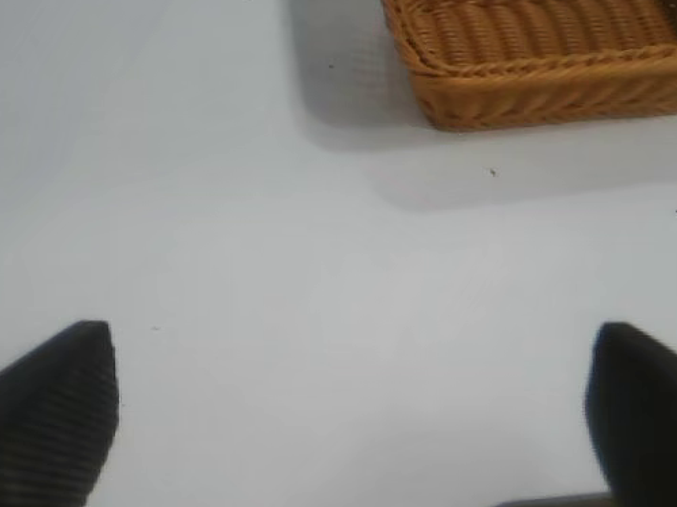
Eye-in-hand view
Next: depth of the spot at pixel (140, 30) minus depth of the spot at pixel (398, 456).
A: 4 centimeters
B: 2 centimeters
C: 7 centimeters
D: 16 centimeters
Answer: D
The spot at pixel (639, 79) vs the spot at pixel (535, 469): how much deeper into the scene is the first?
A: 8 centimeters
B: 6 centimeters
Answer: B
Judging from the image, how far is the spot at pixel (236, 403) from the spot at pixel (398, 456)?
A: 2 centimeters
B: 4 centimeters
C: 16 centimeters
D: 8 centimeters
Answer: D
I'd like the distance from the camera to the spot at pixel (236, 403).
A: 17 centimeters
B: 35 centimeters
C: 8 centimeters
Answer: B
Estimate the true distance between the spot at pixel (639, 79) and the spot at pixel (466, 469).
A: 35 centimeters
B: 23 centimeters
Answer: B
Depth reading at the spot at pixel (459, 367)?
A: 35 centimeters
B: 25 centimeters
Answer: A
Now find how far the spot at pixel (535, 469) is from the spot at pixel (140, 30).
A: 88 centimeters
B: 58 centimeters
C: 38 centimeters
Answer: C
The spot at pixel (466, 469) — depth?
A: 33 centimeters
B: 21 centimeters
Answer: A
